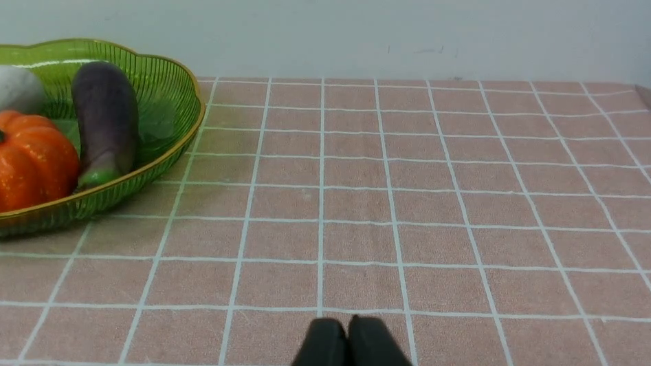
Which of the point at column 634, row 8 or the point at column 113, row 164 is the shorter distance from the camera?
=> The point at column 113, row 164.
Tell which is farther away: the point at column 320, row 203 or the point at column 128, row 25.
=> The point at column 128, row 25.
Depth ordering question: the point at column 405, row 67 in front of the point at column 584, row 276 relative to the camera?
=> No.
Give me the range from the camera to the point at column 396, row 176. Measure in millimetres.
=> Approx. 455 millimetres.
